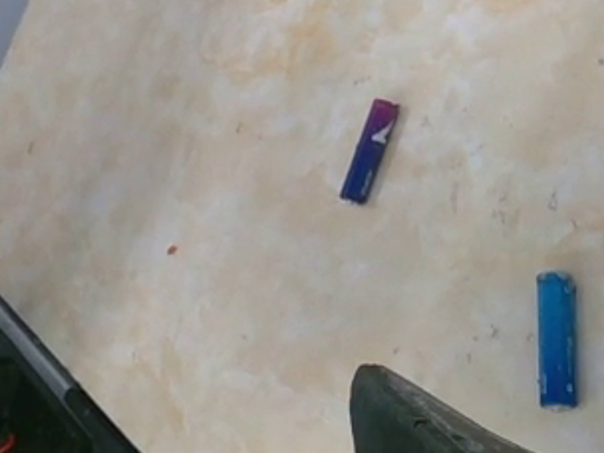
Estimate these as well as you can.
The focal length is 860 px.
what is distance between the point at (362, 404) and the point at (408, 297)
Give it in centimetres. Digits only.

18.8

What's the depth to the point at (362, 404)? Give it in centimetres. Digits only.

14.5

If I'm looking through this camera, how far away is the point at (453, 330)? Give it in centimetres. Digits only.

31.3

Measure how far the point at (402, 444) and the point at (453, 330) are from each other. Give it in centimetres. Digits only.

19.3

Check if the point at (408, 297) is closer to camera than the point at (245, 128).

yep

